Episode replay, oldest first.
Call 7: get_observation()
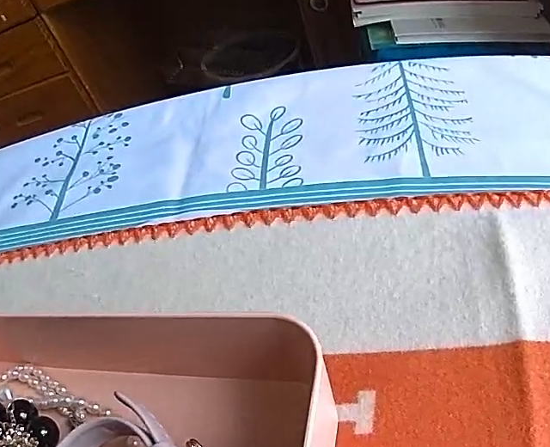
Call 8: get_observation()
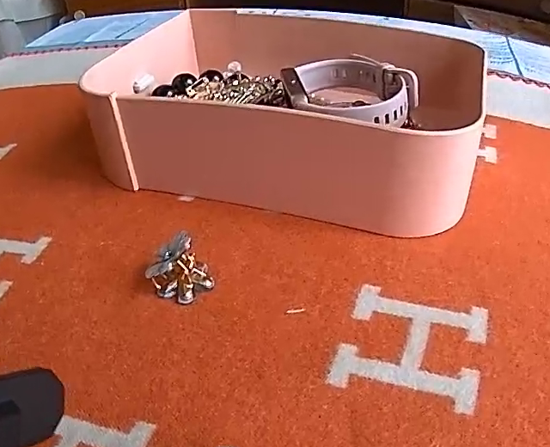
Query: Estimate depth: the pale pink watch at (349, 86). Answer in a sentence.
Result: The camera sees the pale pink watch at (349, 86) at a depth of 11 inches.
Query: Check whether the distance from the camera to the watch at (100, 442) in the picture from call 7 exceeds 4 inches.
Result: yes
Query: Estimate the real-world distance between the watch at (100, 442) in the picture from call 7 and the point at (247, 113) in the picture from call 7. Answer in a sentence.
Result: Taking depth into account, the watch at (100, 442) in the picture from call 7 and the point at (247, 113) in the picture from call 7 are 8 inches apart.
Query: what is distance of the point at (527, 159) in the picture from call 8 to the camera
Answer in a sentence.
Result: The distance between the camera and the point at (527, 159) in the picture from call 8 comes out to 10 inches.
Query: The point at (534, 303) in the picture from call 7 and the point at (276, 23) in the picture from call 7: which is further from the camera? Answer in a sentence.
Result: Of the point at (534, 303) in the picture from call 7 and the point at (276, 23) in the picture from call 7, the one with the larger depth is the point at (276, 23) in the picture from call 7.
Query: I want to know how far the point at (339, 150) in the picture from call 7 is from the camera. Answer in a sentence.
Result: Relative to the camera, the point at (339, 150) in the picture from call 7 sits at a depth of 11 inches.
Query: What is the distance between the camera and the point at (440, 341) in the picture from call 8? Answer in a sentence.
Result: Seen from the camera, the point at (440, 341) in the picture from call 8 lies at a depth of 6 inches.
